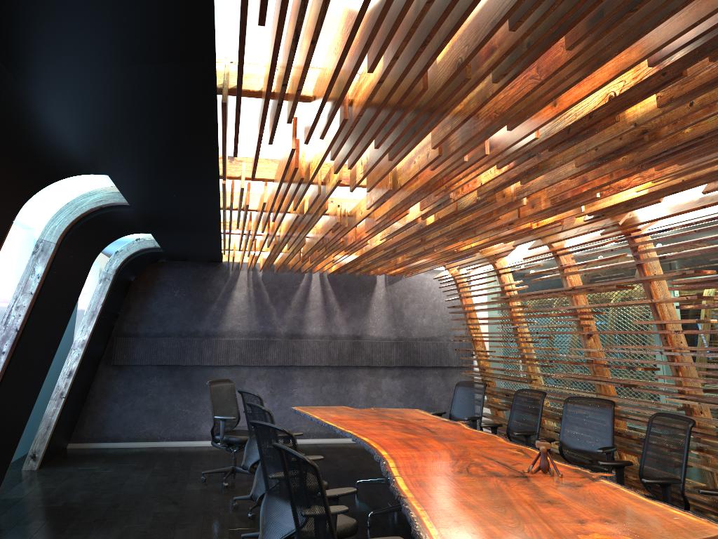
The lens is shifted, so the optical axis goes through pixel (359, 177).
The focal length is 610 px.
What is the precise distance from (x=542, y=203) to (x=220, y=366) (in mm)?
7271

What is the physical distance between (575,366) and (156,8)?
8149mm

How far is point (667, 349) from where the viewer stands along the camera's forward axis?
18.5ft

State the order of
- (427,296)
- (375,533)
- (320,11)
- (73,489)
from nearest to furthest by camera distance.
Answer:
(320,11) → (375,533) → (73,489) → (427,296)

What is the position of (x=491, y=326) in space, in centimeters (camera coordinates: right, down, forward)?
(250, 282, 1162)

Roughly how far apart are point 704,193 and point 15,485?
26.8ft

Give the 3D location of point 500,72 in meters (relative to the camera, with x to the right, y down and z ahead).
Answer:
(0.61, -0.45, 2.64)

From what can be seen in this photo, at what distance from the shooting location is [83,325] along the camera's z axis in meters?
8.87

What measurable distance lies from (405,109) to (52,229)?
446 centimetres

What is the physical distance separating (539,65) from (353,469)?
7.49 m

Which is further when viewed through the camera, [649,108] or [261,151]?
[261,151]

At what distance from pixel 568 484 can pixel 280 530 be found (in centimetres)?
203

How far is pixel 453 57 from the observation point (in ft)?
8.70

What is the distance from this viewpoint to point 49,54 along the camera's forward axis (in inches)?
111

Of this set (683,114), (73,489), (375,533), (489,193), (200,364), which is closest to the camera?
(683,114)

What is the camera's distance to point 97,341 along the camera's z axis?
31.0ft

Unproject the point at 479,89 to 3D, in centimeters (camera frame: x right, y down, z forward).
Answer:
(60, -43, 304)

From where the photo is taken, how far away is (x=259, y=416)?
544 centimetres

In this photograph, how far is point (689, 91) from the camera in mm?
2787

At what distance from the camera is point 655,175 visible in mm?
4305

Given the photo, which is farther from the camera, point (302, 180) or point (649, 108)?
point (302, 180)

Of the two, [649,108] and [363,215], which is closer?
[649,108]

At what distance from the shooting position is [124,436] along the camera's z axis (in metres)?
10.1
